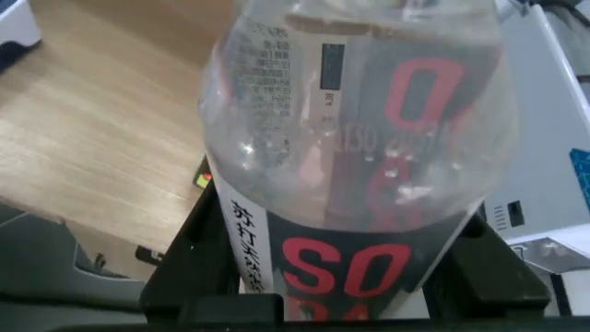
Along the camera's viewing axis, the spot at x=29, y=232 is 85.5 cm out.
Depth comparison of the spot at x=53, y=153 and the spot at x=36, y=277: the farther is the spot at x=36, y=277.
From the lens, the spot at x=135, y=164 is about 37.3 cm away.
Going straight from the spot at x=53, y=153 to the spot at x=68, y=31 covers 17.6 cm.
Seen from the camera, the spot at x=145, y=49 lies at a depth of 44.3 cm.
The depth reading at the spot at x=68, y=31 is 39.8 cm.
